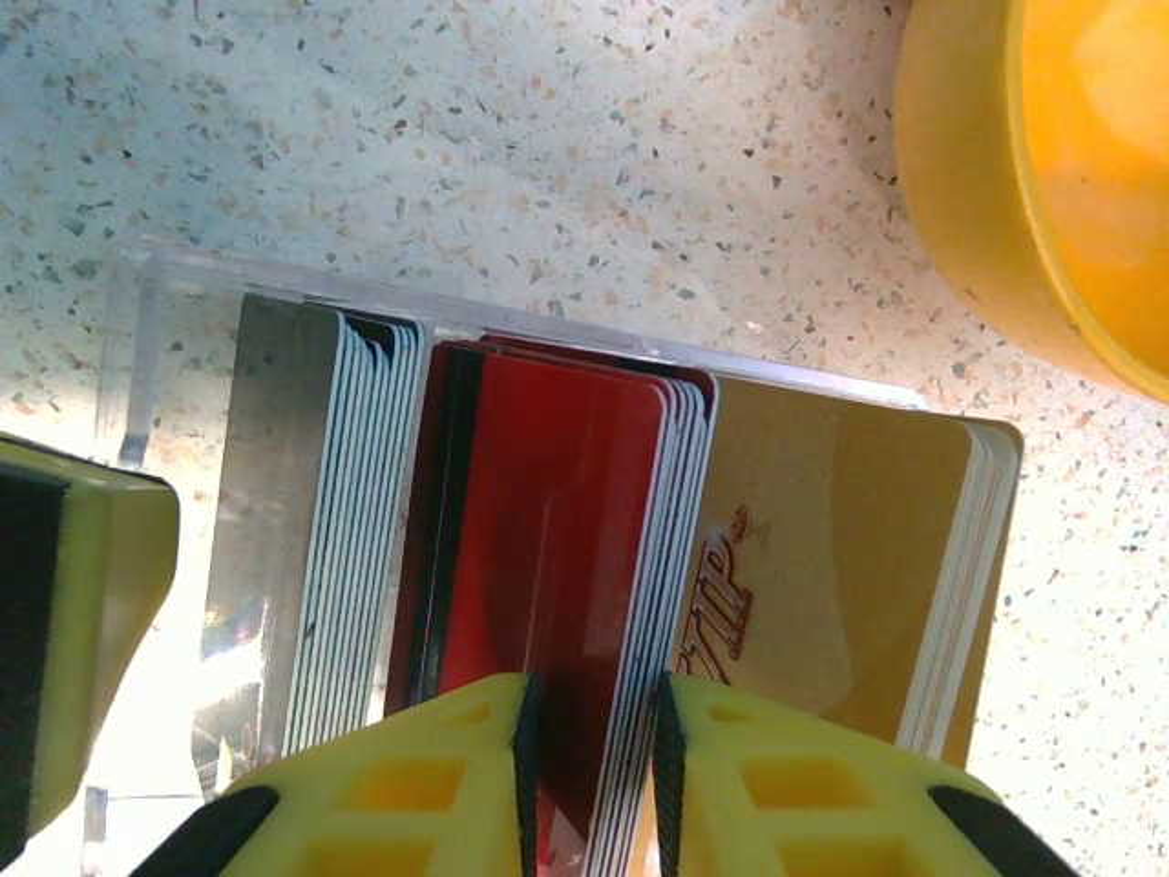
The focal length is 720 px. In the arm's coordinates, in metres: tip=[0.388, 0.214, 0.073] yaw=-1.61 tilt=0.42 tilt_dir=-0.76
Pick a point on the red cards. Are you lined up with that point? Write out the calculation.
Red cards: pixel (567, 530)
Going straight down, the gripper lands at: (597, 711)
Gap right in the image ≈ -0.004 m
Gap up in the image ≈ 0.024 m
Image right, in the arm's axes = (cos(yaw), sin(yaw)) = (cos(-1.61), sin(-1.61)) = (-0.039, -0.999)
Image up, in the arm's axes = (-sin(yaw), cos(yaw)) = (0.999, -0.039)
Move = gap right · image right + gap up · image up = -0.004 · (-0.039, -0.999) + 0.024 · (0.999, -0.039) = (0.024, 0.003) m
Goal = tip + move = (0.388, 0.214) + (0.024, 0.003) = (0.412, 0.217) m
Length of the move = √(0.024² + 0.003²) = 0.024 m
Lined up (within 0.02 m)? 0.024 ≥ 0.02, so no
